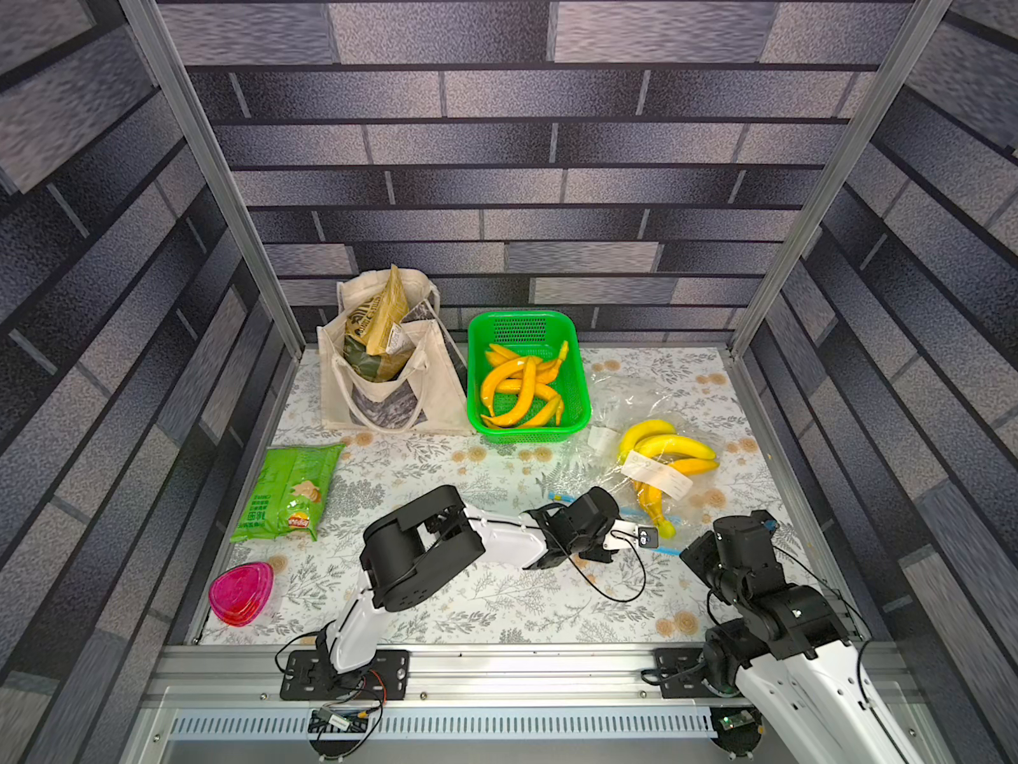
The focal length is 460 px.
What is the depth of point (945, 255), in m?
0.690
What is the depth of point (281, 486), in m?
0.905
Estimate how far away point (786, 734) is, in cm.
58.2
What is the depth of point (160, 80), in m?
0.757
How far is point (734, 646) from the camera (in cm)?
65.3
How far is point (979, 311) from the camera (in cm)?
64.0
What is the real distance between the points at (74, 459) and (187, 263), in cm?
39.2
